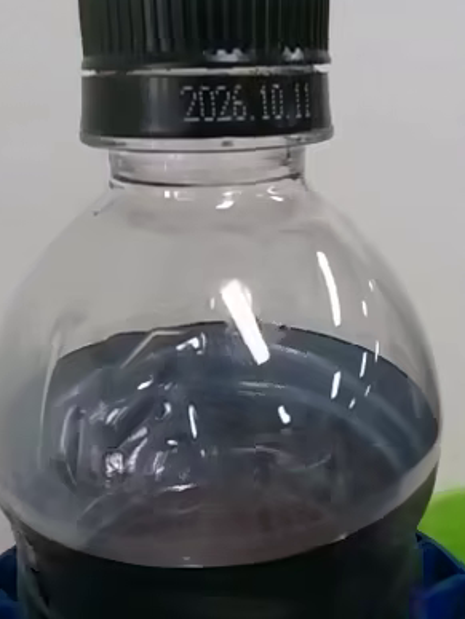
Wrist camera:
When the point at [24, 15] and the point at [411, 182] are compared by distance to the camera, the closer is the point at [24, 15].
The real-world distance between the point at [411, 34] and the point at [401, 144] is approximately 5.1cm.
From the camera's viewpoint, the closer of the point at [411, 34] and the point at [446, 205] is the point at [411, 34].
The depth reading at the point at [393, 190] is 33.6cm.
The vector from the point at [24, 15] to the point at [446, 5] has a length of 20.7cm.
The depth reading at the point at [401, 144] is 33.0cm.
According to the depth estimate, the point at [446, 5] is 31.7cm from the camera.
